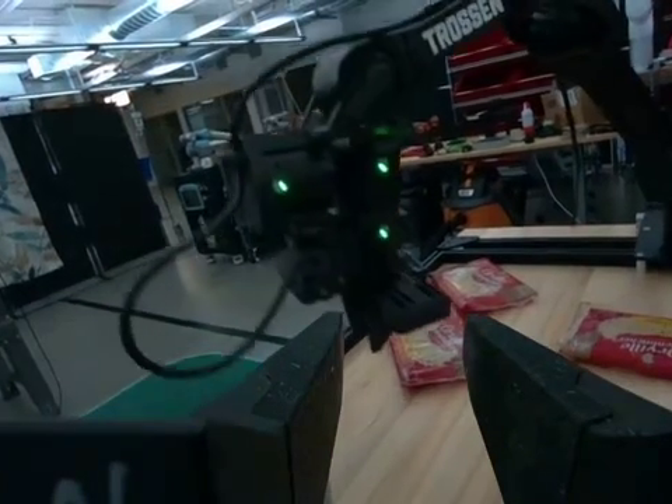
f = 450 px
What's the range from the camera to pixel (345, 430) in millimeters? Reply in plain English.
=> I'd estimate 456 millimetres.
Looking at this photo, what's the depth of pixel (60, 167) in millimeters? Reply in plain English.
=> I'd estimate 4812 millimetres.
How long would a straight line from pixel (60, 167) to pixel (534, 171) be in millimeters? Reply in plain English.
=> About 4550 millimetres, straight-line.
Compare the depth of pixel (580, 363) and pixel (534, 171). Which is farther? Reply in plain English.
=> pixel (534, 171)
